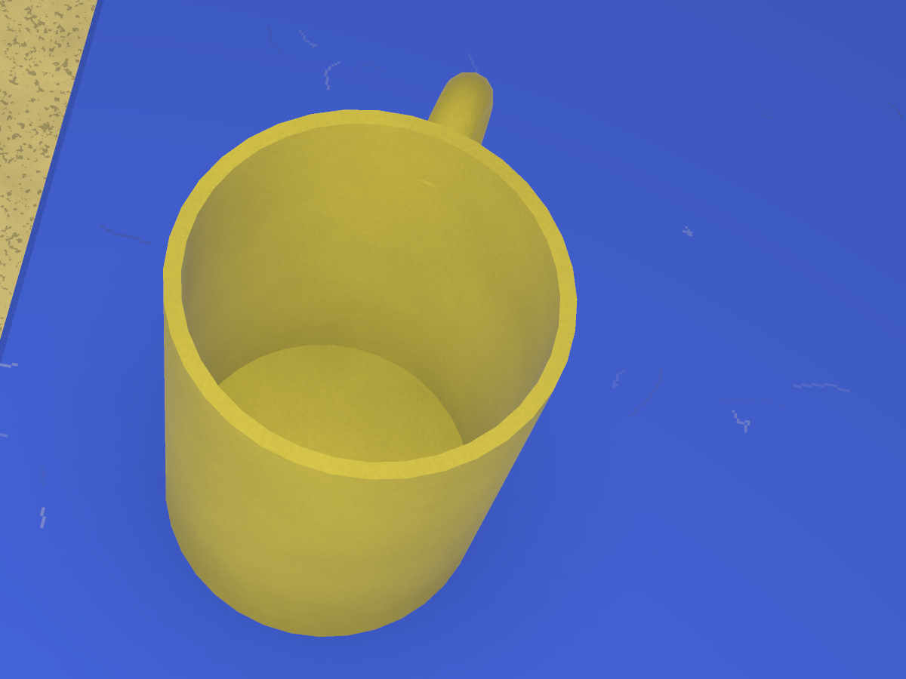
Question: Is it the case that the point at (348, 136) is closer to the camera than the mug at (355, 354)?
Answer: yes

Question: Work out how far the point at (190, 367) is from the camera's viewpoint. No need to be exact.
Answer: 0.26 m

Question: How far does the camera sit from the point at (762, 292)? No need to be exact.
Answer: 0.40 m

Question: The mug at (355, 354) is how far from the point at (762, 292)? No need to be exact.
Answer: 0.11 m

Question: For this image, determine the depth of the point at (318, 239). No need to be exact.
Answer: 0.32 m

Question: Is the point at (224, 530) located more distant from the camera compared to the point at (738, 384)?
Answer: no

